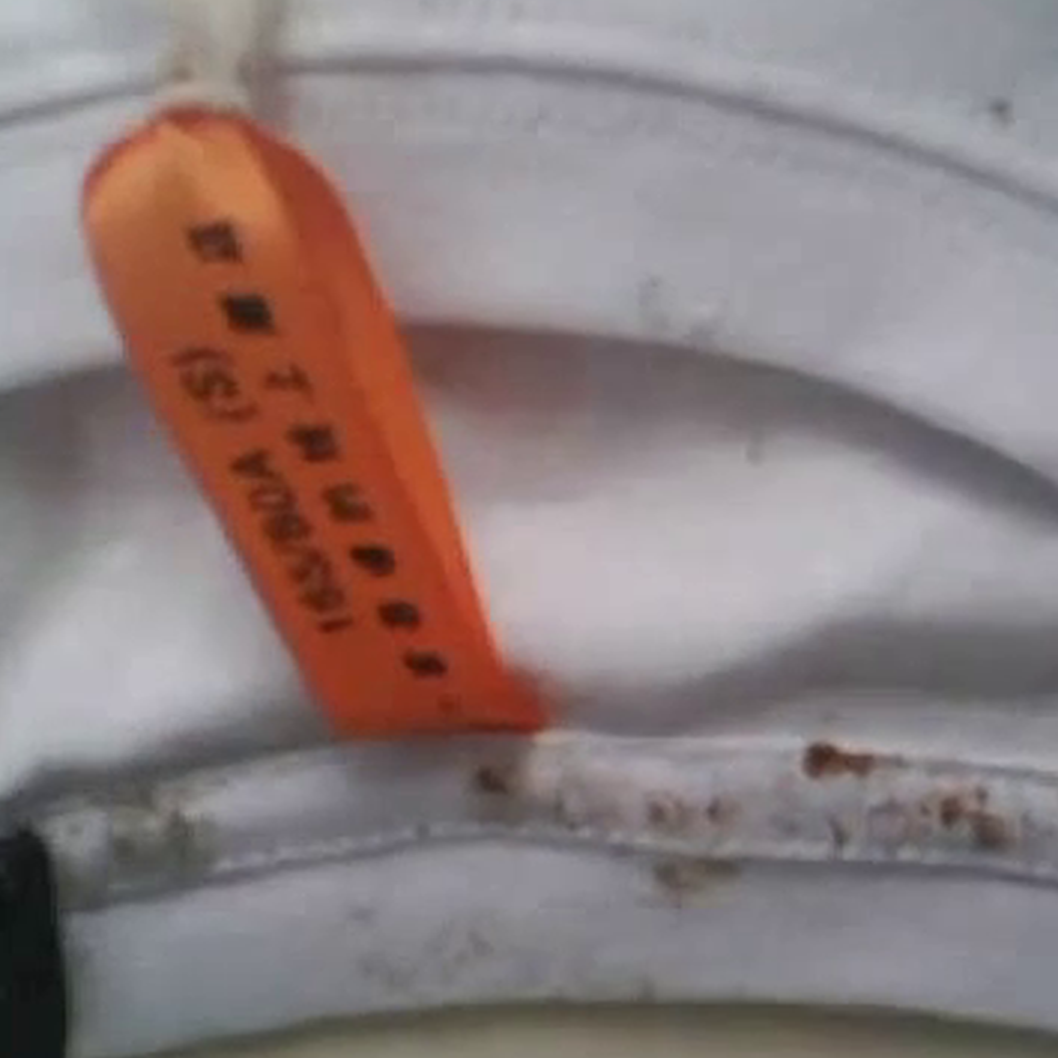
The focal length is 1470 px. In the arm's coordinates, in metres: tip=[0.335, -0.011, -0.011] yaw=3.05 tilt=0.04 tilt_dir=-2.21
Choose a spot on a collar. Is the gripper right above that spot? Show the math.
Collar: pixel (874, 925)
Spot straight below the gripper: (647, 946)
Gap right in the image ~ 0.019 m
Gap up in the image ~ 0.002 m
Image right, in the arm's axes = (cos(yaw), sin(yaw)) = (cos(3.05), sin(3.05)) = (-0.996, 0.091)
Image up, in the arm's axes = (-sin(yaw), cos(yaw)) = (-0.091, -0.996)
Move = gap right * image right + gap up * image up = 0.019 * (-0.996, 0.091) + 0.002 * (-0.091, -0.996) = (-0.019, 0.000) m
Goal = tip + move = (0.335, -0.011) + (-0.019, 0.000) = (0.316, -0.011) m
Distance to move = sqrt((-0.019)**2 + 0.000**2) = 0.019 m
Lined up (within 0.02 m)? 0.019 < 0.02, so yes
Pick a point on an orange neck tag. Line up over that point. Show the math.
Orange neck tag: pixel (309, 476)
Spot straight below the gripper: (647, 946)
Gap right in the image ~ -0.022 m
Gap up in the image ~ 0.043 m
Image right, in the arm's axes = (cos(yaw), sin(yaw)) = (cos(3.05), sin(3.05)) = (-0.996, 0.091)
Image up, in the arm's axes = (-sin(yaw), cos(yaw)) = (-0.091, -0.996)
Move = gap right * image right + gap up * image up = -0.022 * (-0.996, 0.091) + 0.043 * (-0.091, -0.996) = (0.018, -0.045) m
Goal = tip + move = (0.335, -0.011) + (0.018, -0.045) = (0.353, -0.056) m
Distance to move = sqrt(0.018**2 + (-0.045)**2) = 0.048 m
Lined up to begin with (within 0.02 m)? 0.048 >= 0.02, so no
